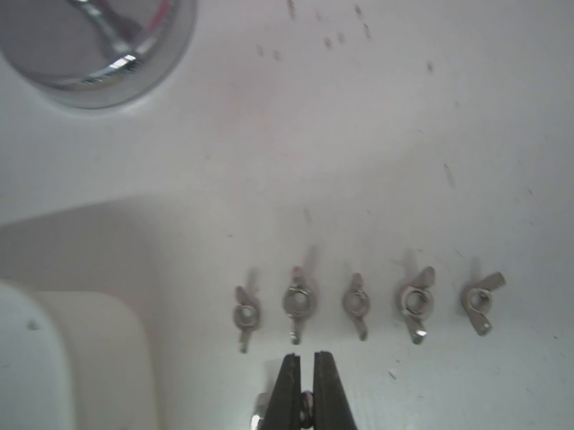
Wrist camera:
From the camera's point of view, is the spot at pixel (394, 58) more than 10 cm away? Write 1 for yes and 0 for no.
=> 1
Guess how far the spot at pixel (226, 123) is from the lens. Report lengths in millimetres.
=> 181 mm.
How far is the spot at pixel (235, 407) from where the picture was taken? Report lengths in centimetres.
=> 14.4 cm.
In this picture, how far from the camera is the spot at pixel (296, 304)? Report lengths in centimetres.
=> 15.3 cm.
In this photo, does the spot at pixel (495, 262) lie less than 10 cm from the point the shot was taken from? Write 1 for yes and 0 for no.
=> 0
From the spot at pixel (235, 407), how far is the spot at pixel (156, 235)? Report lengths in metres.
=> 0.117 m.
